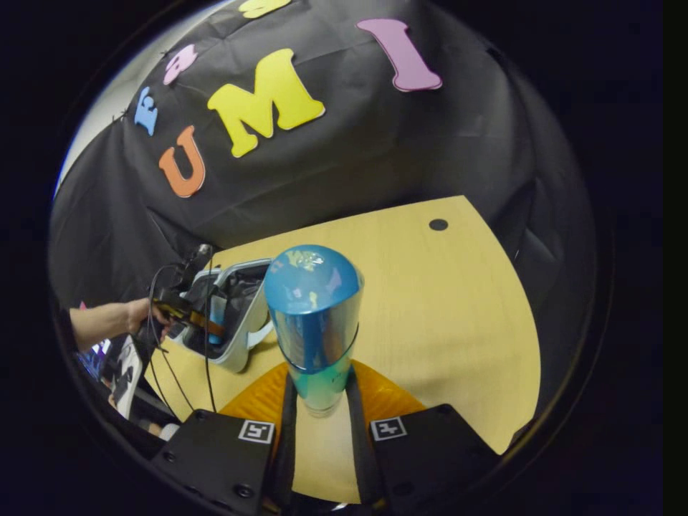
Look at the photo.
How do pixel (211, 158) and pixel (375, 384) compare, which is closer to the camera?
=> pixel (375, 384)
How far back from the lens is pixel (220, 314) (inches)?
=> 20.6in
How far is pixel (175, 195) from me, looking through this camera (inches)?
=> 31.0in
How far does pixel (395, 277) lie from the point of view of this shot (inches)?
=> 19.1in
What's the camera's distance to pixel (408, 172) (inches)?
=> 24.7in
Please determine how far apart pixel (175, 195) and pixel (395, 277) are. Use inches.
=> 39.7in
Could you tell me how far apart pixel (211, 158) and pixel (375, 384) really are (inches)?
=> 34.9in
